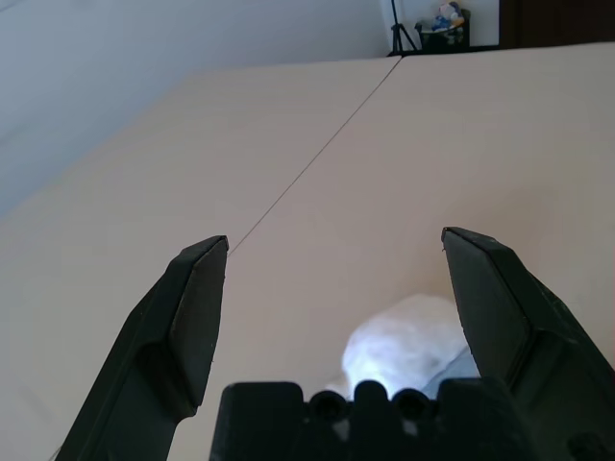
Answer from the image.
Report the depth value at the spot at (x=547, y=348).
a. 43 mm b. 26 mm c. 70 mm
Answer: c
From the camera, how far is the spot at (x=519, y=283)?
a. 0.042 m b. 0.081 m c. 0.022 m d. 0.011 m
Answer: b
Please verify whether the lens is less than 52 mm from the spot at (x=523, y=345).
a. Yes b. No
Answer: b
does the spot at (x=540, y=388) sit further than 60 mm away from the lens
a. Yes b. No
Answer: a
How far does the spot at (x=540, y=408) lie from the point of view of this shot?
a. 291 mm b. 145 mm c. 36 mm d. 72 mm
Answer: d
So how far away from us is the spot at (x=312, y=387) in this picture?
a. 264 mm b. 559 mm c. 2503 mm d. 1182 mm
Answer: a
